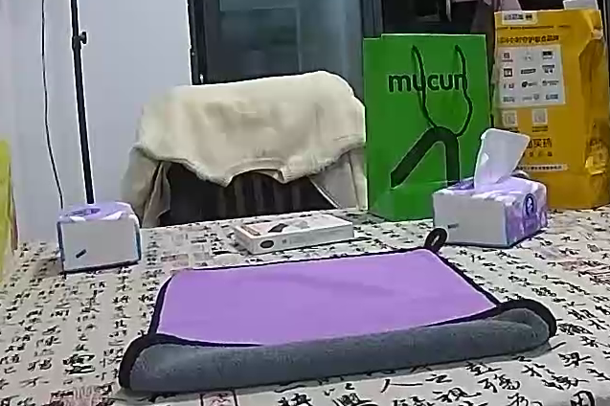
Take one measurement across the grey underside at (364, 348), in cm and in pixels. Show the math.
True span ≈ 28.2 cm
Edges: (131, 372), (550, 330)
Apparent span = √((550 − 131)² + (372 − 330)²) = 421 px
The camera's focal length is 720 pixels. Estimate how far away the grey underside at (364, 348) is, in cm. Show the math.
Distance = focal length × true span ÷ apparent span = 720 × 28.2 ÷ 421 = 48.2 cm
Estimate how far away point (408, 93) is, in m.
0.983
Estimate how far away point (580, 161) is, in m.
1.013
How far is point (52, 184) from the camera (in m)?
1.979
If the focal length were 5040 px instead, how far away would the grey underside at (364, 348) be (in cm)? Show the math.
Distance = focal length × true span ÷ apparent span = 5040 × 28.2 ÷ 421 = 337.6 cm
